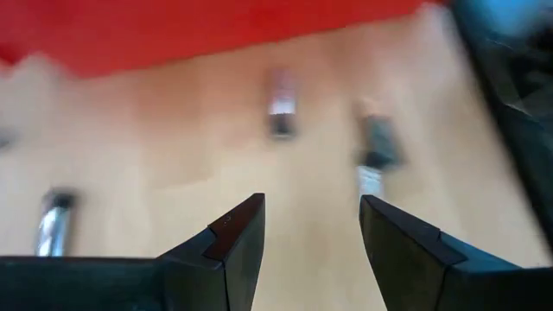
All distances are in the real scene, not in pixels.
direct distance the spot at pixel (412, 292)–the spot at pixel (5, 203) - 239 mm
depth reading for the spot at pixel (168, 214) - 178 mm
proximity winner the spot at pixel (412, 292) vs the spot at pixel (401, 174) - the spot at pixel (412, 292)
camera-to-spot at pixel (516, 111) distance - 187 mm
